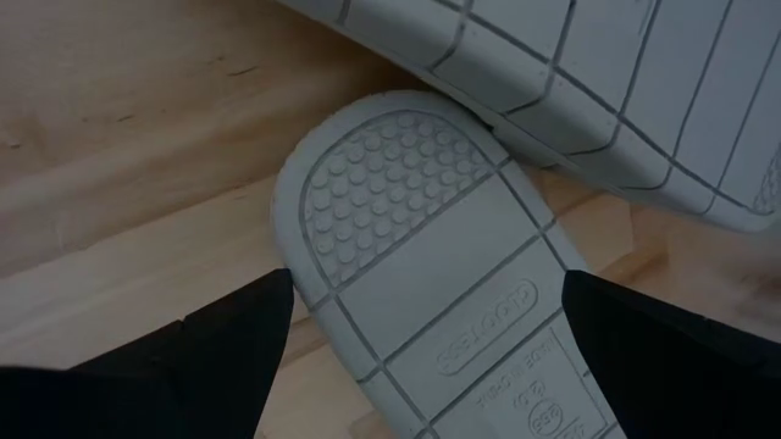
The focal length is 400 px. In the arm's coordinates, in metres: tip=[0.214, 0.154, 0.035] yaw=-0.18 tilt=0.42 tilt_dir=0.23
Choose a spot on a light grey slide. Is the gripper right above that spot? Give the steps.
Light grey slide: at (430, 254)
Spot straight below the gripper: (419, 285)
Offset right in the picture ≈ 0.005 m
Offset up in the picture ≈ 0.008 m
Picture right, in the arm's axes = (cos(yaw), sin(yaw)) = (cos(-0.18), sin(-0.18)) = (0.984, -0.179)
Picture up, in the arm's axes = (-sin(yaw), cos(yaw)) = (0.179, 0.984)
Move = offset right × picture right + offset up × picture up = 0.005 × (0.984, -0.179) + 0.008 × (0.179, 0.984) = (0.006, 0.007) m
Goal = tip + move = (0.214, 0.154) + (0.006, 0.007) = (0.220, 0.161) m
Distance to move = √(0.006² + 0.007²) = 0.009 m
Lined up (within 0.02 m)? 0.009 < 0.02, so yes
